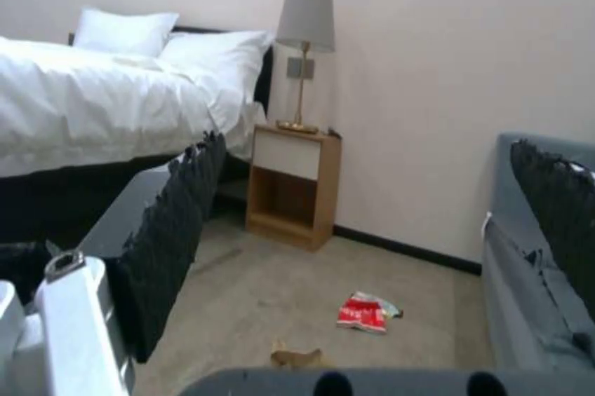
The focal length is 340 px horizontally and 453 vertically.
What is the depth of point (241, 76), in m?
1.920
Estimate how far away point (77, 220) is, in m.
1.056
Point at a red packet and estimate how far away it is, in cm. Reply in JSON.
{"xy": [363, 315], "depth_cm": 120.1}
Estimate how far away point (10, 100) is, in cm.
81.5
